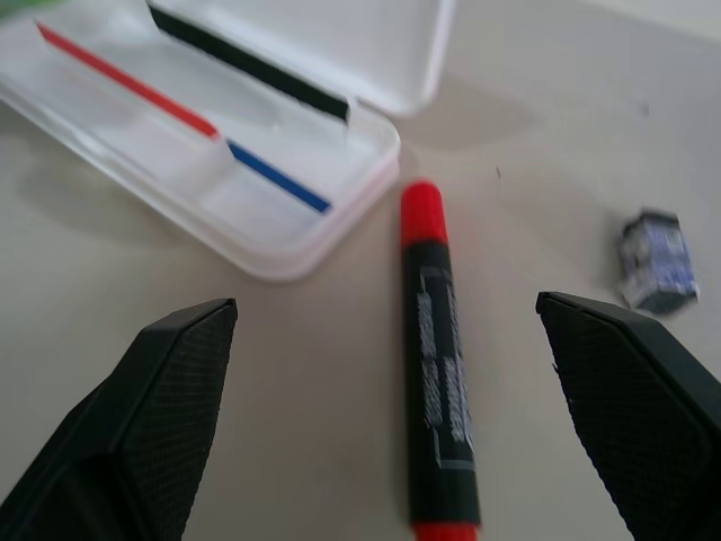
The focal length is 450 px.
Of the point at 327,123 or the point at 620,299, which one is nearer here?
the point at 620,299

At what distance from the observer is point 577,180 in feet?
0.654

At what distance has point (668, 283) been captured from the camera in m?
0.148

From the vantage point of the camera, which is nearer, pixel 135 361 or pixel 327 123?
pixel 135 361

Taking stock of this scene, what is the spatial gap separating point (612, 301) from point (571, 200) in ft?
0.166

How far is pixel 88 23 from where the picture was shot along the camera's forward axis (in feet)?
0.761

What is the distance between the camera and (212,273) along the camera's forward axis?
0.167m

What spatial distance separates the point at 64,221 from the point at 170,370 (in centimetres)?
14.7

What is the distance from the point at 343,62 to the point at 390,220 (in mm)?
75

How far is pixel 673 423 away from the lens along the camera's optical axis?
0.060 meters

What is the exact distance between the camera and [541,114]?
224mm

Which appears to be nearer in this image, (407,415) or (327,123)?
(407,415)

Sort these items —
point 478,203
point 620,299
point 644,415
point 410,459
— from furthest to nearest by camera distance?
point 478,203 → point 620,299 → point 410,459 → point 644,415

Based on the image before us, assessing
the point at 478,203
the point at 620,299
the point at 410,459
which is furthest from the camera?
the point at 478,203

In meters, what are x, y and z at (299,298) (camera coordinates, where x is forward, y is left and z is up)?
(0.164, 0.020, -0.010)

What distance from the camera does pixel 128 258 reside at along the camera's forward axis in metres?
0.169

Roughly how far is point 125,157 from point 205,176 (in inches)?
1.47

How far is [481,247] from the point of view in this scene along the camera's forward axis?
179 mm

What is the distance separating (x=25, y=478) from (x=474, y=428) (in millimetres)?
120

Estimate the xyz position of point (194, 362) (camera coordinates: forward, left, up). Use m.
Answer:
(0.076, 0.027, -0.016)

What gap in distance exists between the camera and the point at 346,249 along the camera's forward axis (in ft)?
0.576

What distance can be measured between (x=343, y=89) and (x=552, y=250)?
0.381 feet

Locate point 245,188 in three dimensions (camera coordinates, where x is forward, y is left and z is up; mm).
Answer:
(187, 46, 34)
